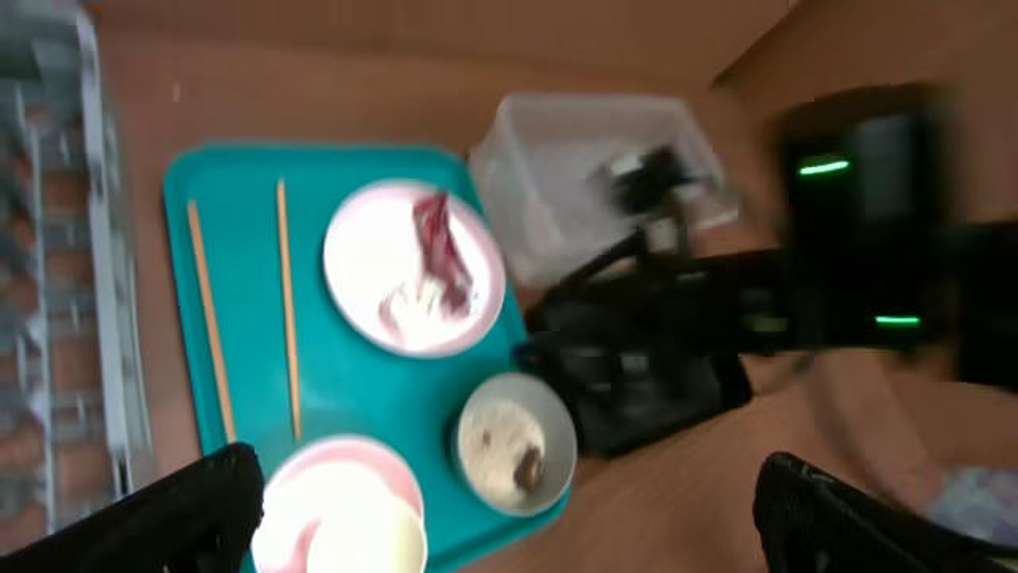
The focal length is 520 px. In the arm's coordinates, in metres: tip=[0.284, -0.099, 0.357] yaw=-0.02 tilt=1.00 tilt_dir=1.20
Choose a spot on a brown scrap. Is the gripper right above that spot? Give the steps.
Brown scrap: pixel (528, 467)
Where the gripper would land: (277, 517)
Gap right in the picture ≈ 0.214 m
Gap up in the picture ≈ 0.048 m
Picture right, in the arm's axes = (cos(yaw), sin(yaw)) = (cos(-0.02), sin(-0.02)) = (1.000, -0.020)
Picture up, in the arm's axes = (-sin(yaw), cos(yaw)) = (0.020, 1.000)
Move = gap right * picture right + gap up * picture up = 0.214 * (1.000, -0.020) + 0.048 * (0.020, 1.000) = (0.215, 0.044) m
Goal = tip + move = (0.284, -0.099) + (0.215, 0.044) = (0.499, -0.055) m
Distance to move = sqrt(0.215^2 + 0.044^2) = 0.219 m
Lined up (within 0.02 m)? 0.219 >= 0.02, so no
